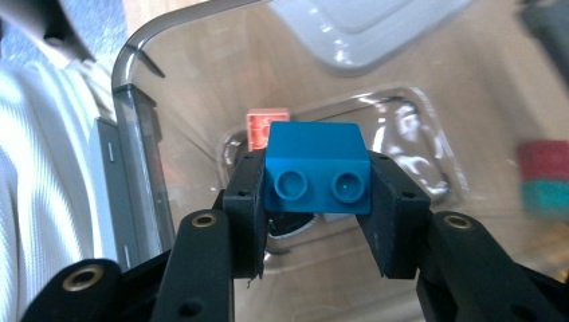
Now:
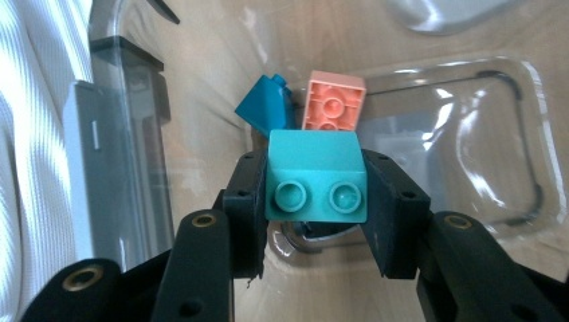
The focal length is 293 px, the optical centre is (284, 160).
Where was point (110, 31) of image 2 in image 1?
[125, 80]
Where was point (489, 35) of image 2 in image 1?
[387, 73]
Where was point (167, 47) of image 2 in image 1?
hidden
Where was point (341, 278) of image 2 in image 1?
[309, 271]
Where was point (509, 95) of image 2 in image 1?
[408, 113]
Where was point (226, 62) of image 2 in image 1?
[196, 111]
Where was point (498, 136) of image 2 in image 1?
[408, 141]
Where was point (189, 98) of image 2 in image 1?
[169, 141]
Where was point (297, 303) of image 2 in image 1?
[275, 300]
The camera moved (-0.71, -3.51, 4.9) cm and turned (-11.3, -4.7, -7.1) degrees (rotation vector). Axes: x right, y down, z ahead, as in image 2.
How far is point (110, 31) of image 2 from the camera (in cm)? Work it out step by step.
In image 1: (125, 80)
Lens distortion: small
Corrected for the turn = (125, 80) rotated by (11.3, 4.7, 7.1) degrees = (158, -1)
Disparity in x = 158 - 110 = 48 px
Pixels from centre = 158 - 284 = -126 px
Depth = (focal length × move right - pixels from centre × move ahead) / disparity = (293 × (-0.71) - (-126) × 4.9) / 48 = (-208.03 - (-617.4)) / 48 = 409.37 / 48 = 8.5 cm
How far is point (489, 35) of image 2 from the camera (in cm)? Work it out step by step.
In image 1: (387, 73)
Lens distortion: small
Corrected for the turn = (387, 73) rotated by (11.3, 4.7, 7.1) degrees = (440, 18)
Disparity in x = 440 - 489 = -49 px
Pixels from centre = 440 - 284 = 156 px
Depth = (focal length × move right - pixels from centre × move ahead) / disparity = (293 × (-0.71) - 156 × 4.9) / (-49) = (-208.03 - 764.4) / (-49) = -972.43 / (-49) = 19.8 cm
